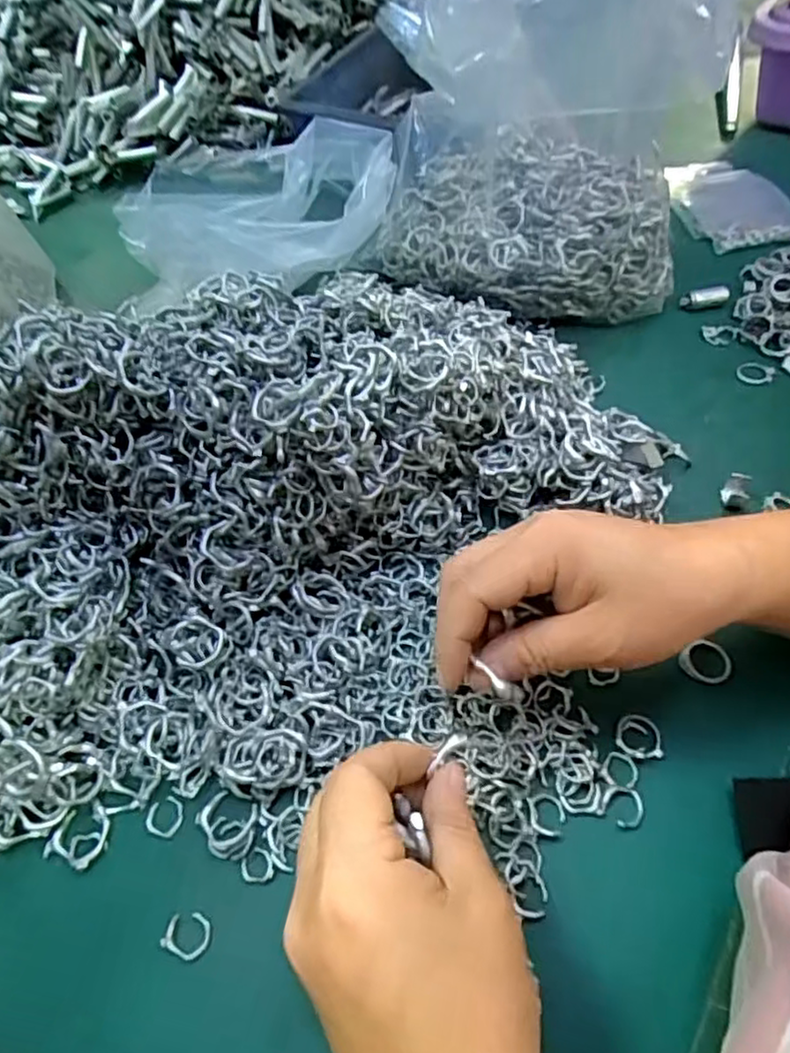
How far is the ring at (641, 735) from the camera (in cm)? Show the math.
Edges: (613, 737), (661, 737)
True size ≈ 2.2 cm
Apparent size = 661 − 613 = 48 px
Focal length ≈ 660 px
Distance = focal length × true size / apparent size = 660 × 2.2 / 48 = 30.3 cm
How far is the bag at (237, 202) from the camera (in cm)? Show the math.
Edges: (120, 236), (395, 163)
True size ≈ 17.7 cm
Apparent size = √((395 − 120)² + (236 − 163)²) = 285 px
Distance = focal length × true size / apparent size = 660 × 17.7 / 285 = 41.0 cm
